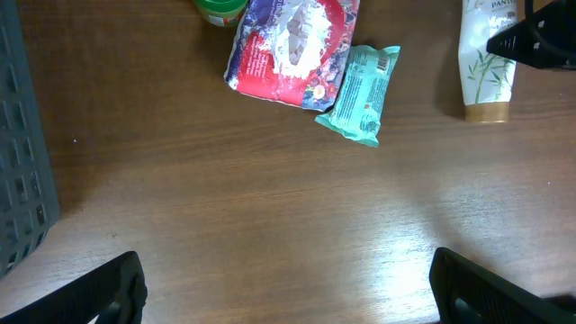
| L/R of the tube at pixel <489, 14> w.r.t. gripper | Right. |
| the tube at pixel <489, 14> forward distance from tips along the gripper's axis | 0.329 metres. |
